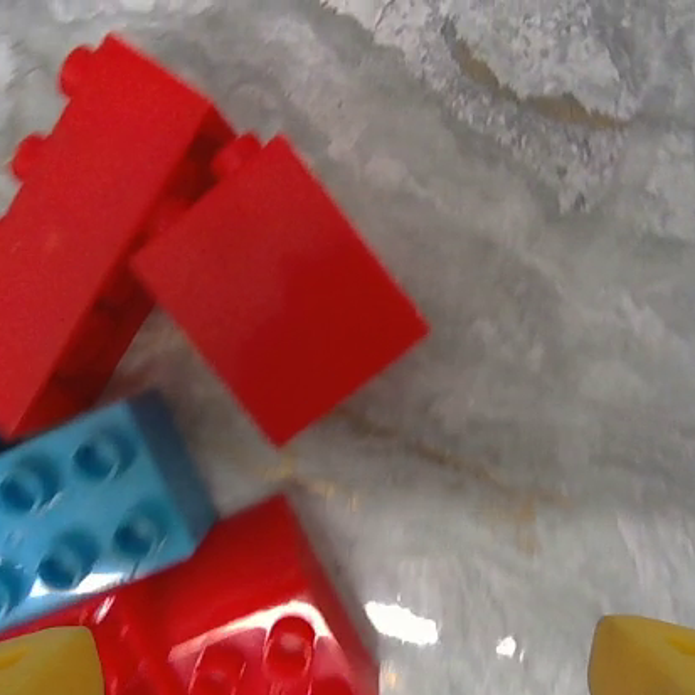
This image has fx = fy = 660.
### If a waterline drawn on the image rose steadily from its bottom edge, which of the smooth-sided red brick at (276,310) or the light blue eight-stud brick at (24,524) would it reach first?
the light blue eight-stud brick

### If columns are counted from the image's left edge, is the light blue eight-stud brick at (24,524)'s column number minus the smooth-sided red brick at (276,310)'s positive or negative?
negative

### If the photo were flipped upside down, which of the light blue eight-stud brick at (24,524) or the smooth-sided red brick at (276,310) would end up nearer the top edge?
the light blue eight-stud brick

### If a cover slid in from the right edge of the image, would the light blue eight-stud brick at (24,524) be hidden before or after the smooth-sided red brick at (276,310)?
after

